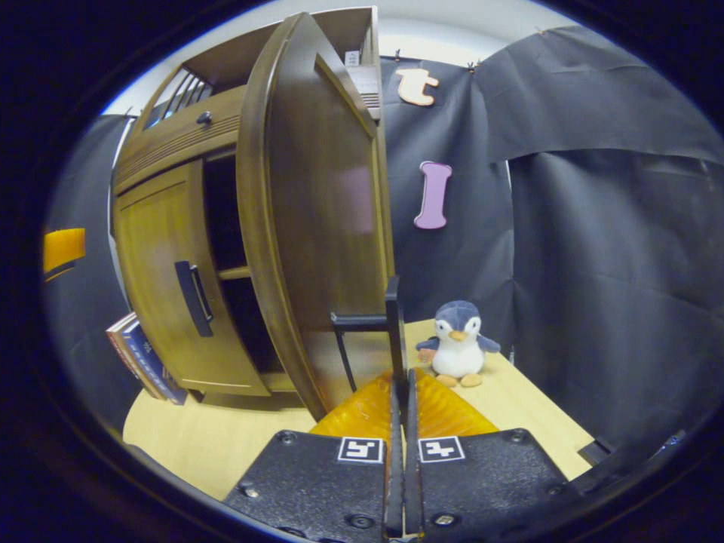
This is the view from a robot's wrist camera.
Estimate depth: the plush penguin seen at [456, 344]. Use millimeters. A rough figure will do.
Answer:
Its depth is about 472mm.
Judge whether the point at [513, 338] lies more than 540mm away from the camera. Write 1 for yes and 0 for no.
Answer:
1
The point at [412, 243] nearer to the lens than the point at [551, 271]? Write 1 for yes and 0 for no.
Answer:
0
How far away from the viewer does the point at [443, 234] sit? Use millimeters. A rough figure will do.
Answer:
It's about 968mm away.
